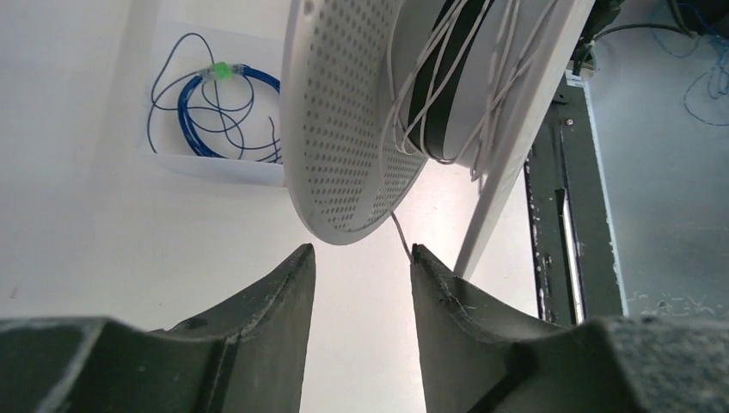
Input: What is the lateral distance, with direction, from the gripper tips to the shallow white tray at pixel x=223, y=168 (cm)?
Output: It comes to 14.4 cm to the left.
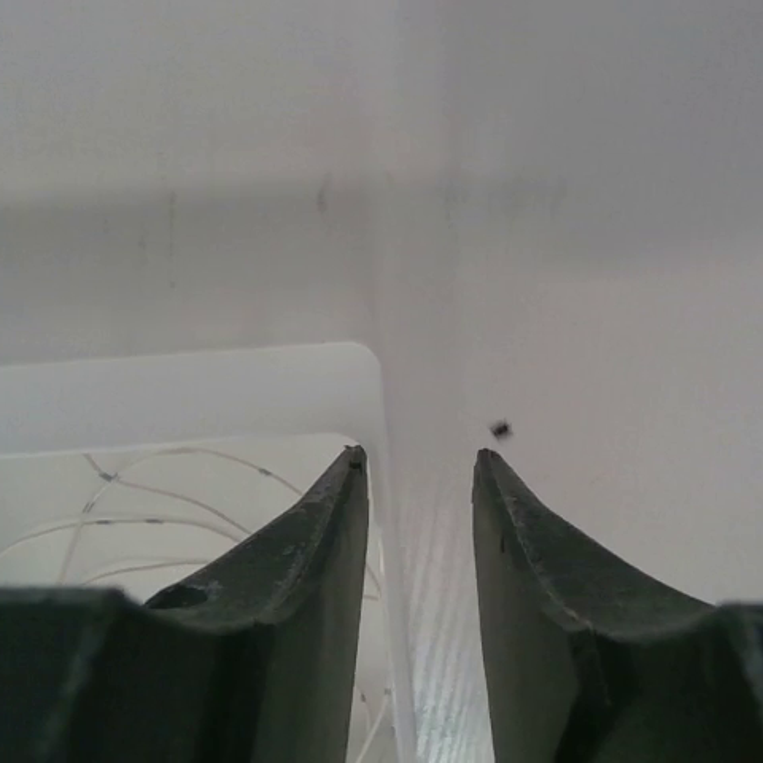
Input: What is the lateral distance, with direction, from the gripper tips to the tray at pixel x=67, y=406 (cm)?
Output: It comes to 10.1 cm to the left.
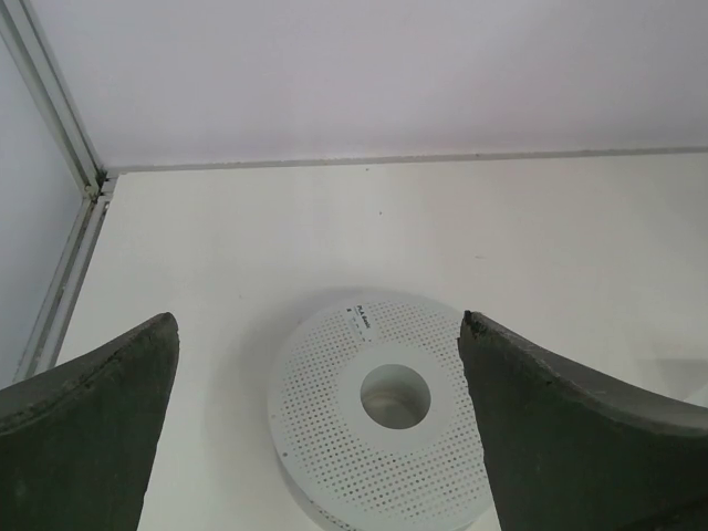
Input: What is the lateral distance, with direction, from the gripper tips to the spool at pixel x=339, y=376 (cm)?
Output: It comes to 1.5 cm to the right.
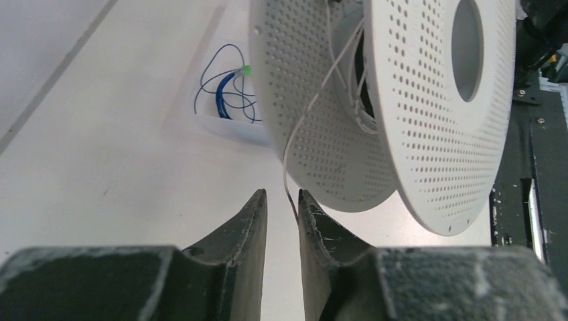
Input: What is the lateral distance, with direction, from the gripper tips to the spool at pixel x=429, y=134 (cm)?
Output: It comes to 6.3 cm to the right.
